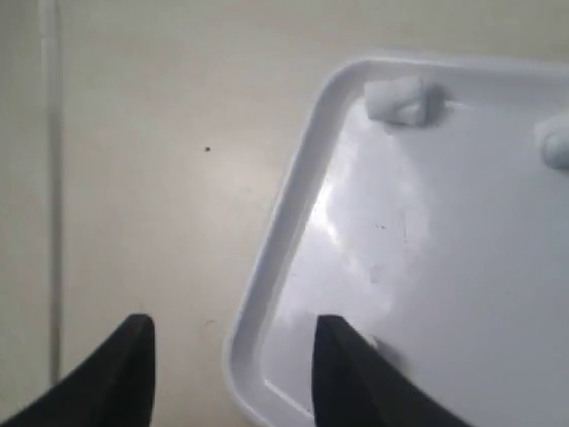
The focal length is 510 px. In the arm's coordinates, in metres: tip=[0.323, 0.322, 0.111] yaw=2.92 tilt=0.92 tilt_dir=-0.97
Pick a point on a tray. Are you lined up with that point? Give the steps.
Tray: pixel (426, 234)
Where the gripper would land if lowered straight down: (442, 345)
Gap right in the picture ≈ -0.004 m
Gap up in the picture ≈ 0.046 m
Picture right, in the arm's axes = (cos(yaw), sin(yaw)) = (cos(2.92), sin(2.92)) = (-0.976, 0.220)
Picture up, in the arm's axes = (-sin(yaw), cos(yaw)) = (-0.220, -0.976)
Move = gap right · picture right + gap up · picture up = -0.004 · (-0.976, 0.220) + 0.046 · (-0.220, -0.976) = (-0.006, -0.046) m
New position = tip + move = (0.323, 0.322) + (-0.006, -0.046) = (0.317, 0.276) m
Length of the move = √((-0.006)² + (-0.046)²) = 0.046 m
Lined up (within 0.02 m)? 0.046 ≥ 0.02, so no
